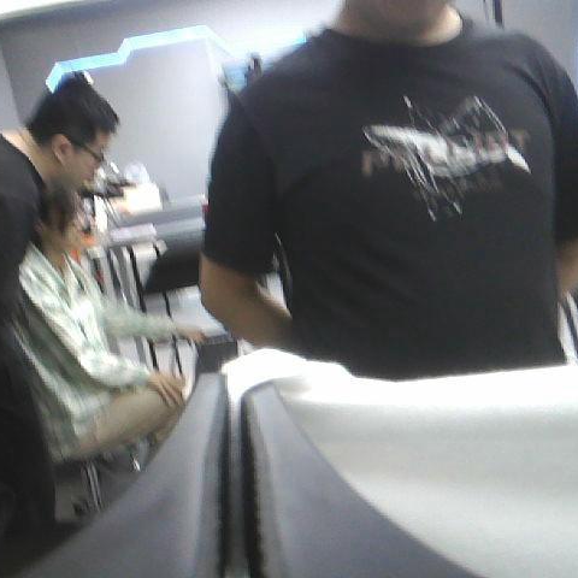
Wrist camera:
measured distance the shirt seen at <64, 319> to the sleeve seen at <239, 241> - 82.1 centimeters.
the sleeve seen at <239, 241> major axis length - 17.1 centimeters.
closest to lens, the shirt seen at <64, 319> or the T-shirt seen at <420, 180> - The T-shirt.
